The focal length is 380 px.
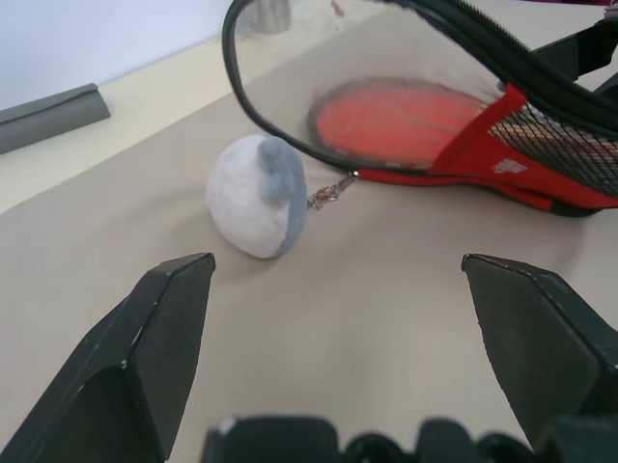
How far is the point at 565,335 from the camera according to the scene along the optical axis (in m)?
0.064

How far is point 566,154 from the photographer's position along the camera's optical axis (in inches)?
8.88

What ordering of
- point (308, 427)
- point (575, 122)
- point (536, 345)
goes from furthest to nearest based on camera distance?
point (575, 122), point (536, 345), point (308, 427)

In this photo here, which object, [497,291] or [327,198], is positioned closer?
[497,291]

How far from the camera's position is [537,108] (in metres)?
0.204

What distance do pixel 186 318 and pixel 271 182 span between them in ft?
0.545

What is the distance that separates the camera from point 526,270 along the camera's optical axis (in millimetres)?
78

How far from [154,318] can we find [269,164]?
18.2 centimetres

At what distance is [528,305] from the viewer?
0.075 metres

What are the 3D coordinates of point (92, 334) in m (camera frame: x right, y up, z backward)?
(-0.037, -0.017, -0.063)

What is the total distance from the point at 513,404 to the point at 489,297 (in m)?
0.024

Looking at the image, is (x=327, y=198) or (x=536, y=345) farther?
(x=327, y=198)

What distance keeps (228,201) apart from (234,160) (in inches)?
1.06

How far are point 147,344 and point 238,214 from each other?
7.54 inches

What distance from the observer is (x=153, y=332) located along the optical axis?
65 mm

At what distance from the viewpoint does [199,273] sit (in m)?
0.092

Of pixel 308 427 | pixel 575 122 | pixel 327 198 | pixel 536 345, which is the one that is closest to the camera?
pixel 308 427

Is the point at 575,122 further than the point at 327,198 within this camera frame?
No

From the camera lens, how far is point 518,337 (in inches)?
3.07

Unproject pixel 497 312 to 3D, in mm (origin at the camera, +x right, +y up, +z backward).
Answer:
(43, -18, -87)

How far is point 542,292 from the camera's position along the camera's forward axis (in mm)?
72

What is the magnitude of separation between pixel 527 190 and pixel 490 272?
0.723 feet

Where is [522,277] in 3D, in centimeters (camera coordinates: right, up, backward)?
(4.3, -0.8, -7.7)
